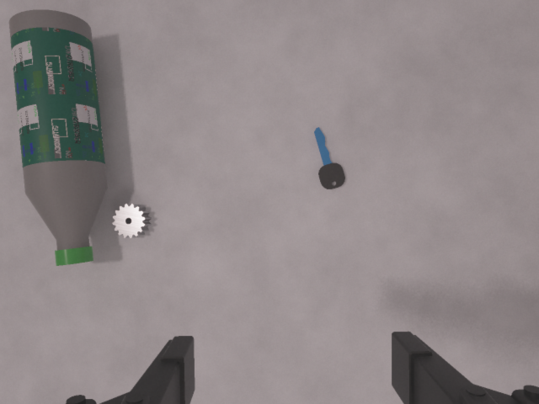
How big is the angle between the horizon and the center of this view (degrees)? 82
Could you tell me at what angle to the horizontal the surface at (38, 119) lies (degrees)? 3
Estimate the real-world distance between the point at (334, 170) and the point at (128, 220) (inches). 7.6
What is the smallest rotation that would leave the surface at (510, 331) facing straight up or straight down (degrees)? 0
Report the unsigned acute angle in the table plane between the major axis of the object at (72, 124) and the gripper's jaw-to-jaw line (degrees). 84
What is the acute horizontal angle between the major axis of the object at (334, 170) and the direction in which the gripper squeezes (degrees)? 75
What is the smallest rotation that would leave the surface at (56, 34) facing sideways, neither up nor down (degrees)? 51
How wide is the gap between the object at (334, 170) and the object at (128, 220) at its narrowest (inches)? 6.3
